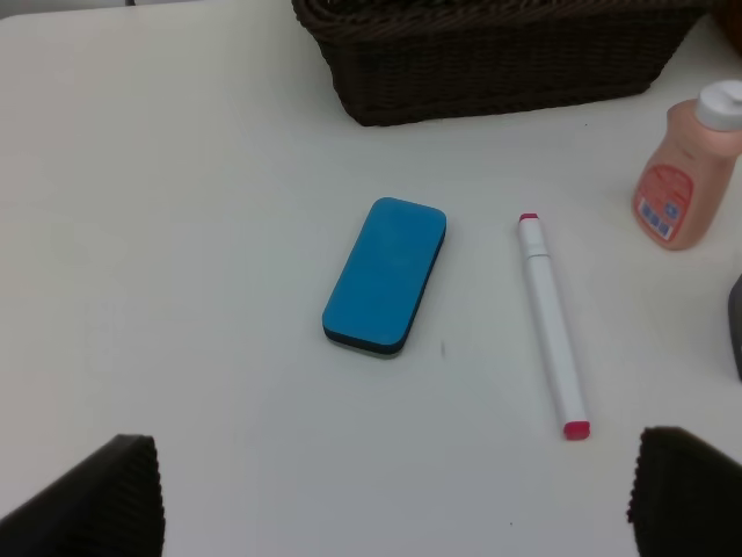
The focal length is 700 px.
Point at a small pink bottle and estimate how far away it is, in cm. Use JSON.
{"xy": [686, 171], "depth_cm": 39.1}
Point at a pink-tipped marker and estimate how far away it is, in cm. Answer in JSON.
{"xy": [553, 324], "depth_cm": 40.4}
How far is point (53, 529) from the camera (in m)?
0.088
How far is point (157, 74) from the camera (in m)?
0.554
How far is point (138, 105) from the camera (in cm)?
53.0
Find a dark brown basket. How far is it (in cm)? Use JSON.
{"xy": [487, 64], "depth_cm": 46.7}
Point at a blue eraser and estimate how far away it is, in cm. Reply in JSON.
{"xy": [385, 275], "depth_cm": 41.5}
